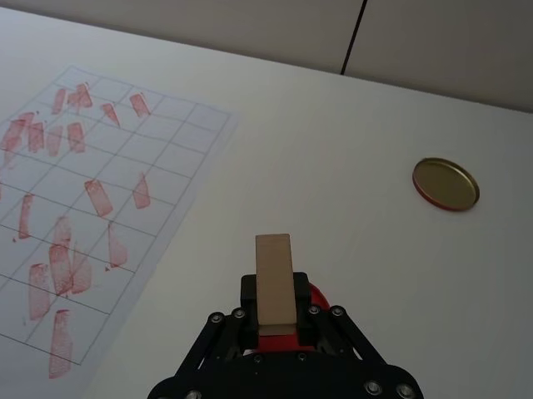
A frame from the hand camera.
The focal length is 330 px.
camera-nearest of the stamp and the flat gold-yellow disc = the stamp
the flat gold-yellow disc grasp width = 66 mm
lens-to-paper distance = 280 mm
